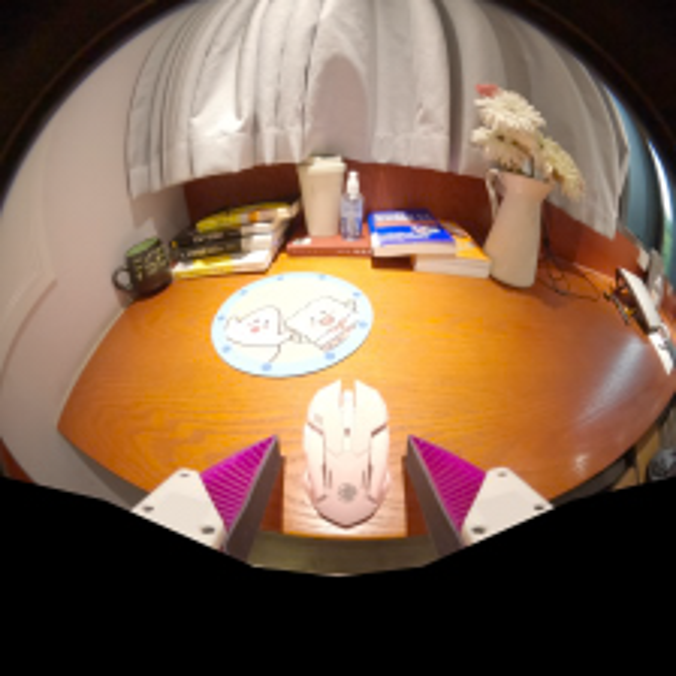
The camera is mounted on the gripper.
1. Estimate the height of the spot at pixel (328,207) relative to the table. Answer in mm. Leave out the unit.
89
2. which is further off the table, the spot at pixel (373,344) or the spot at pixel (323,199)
spot at pixel (323,199)
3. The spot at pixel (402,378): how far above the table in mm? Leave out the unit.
0
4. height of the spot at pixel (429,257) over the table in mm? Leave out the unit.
29
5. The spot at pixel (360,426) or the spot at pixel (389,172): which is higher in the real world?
spot at pixel (389,172)
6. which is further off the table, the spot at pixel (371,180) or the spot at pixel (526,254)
spot at pixel (371,180)
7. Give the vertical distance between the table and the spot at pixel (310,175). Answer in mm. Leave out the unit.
155
